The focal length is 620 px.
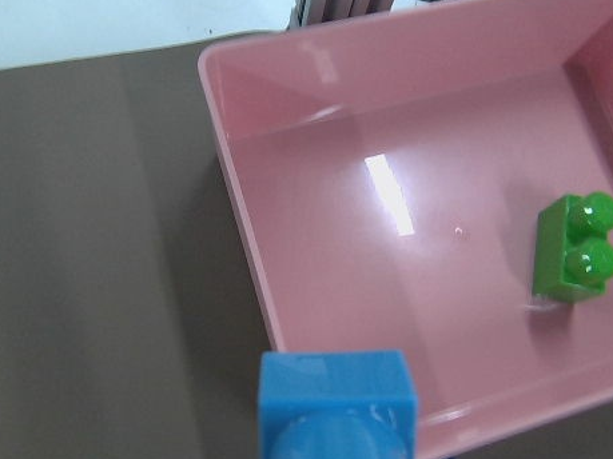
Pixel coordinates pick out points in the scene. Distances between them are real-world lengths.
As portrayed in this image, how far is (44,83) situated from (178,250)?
0.519ft

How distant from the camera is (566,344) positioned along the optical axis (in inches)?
16.97

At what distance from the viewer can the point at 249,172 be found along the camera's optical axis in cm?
43.9

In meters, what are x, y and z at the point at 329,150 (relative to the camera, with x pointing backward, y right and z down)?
(-0.453, 0.016, -0.058)

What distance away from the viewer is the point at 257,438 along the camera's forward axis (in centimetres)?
38.5

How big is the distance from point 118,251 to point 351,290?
159 millimetres

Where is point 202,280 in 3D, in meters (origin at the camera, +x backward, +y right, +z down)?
(-0.410, -0.069, 0.034)

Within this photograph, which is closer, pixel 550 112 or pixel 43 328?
pixel 43 328

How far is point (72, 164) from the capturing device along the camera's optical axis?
42.5cm

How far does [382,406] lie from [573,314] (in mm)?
345

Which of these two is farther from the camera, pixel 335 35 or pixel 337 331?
pixel 337 331

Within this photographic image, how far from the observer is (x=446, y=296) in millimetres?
430

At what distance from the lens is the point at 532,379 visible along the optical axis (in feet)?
1.380

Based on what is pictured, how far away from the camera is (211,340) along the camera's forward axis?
399mm

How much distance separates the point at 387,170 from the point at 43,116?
248 millimetres

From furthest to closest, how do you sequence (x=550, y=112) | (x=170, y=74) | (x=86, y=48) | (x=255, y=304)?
(x=86, y=48), (x=550, y=112), (x=170, y=74), (x=255, y=304)

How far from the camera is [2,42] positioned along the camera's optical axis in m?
0.564

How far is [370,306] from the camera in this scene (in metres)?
0.421

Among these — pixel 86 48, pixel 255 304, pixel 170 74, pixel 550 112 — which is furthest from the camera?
pixel 86 48

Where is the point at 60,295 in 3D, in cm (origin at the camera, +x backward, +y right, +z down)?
(-39.6, -15.9, 4.3)

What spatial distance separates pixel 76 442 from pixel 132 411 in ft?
0.121

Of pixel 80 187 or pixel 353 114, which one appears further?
pixel 353 114

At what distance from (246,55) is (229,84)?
0.028 metres
